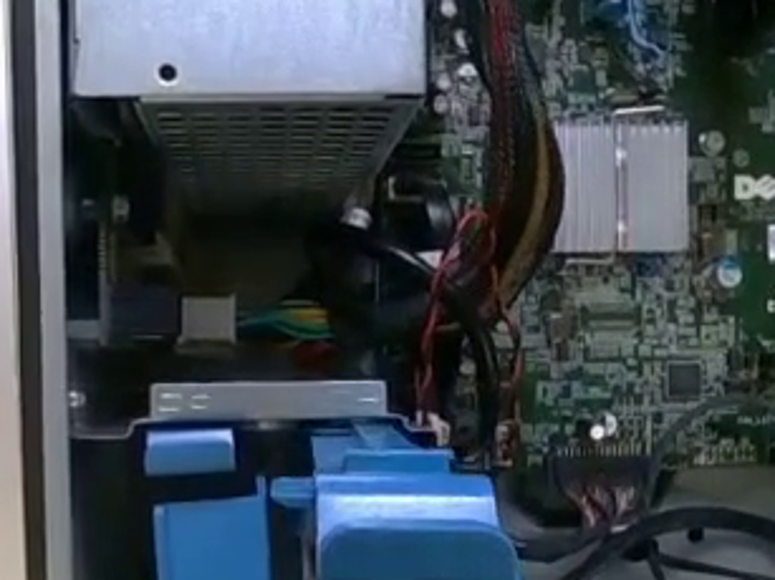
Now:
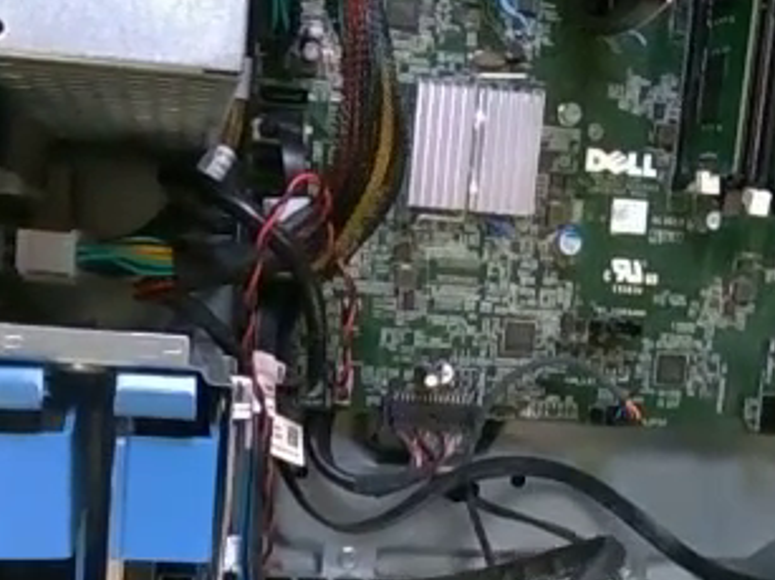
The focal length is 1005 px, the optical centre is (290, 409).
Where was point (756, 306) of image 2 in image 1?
out of view
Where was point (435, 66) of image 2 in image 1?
[567, 109]
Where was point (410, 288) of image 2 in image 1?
[562, 338]
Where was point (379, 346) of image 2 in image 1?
[537, 401]
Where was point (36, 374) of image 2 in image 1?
[226, 434]
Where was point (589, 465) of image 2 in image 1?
[772, 512]
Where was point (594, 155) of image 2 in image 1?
[742, 182]
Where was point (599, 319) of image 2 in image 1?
[768, 352]
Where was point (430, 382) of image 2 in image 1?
[595, 434]
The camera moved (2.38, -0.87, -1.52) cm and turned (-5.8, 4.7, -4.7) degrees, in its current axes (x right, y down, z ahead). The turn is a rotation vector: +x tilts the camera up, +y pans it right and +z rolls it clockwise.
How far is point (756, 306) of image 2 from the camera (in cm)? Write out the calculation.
Same point in image 1: out of view, so can't triangulate
Estimated depth ≈ 36.2 cm
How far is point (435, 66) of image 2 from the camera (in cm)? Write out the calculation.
Same point in image 1: (567, 109)
Lens distortion: small
With the camera's turn undone = (567, 109) rotated by (5.8, -4.7, 4.7) degrees = (516, 23)
Shift in x = 516 - 435 = 81 px
Pixels from centre = 516 - 290 = 226 px
Depth = (focal length · move right - pixels from centre · move ahead) / shift = (1005 · 2.38 - 226 · (-1.52)) / 81 = (2391.9 - (-343.52)) / 81 = 2735.42 / 81 = 33.8 cm
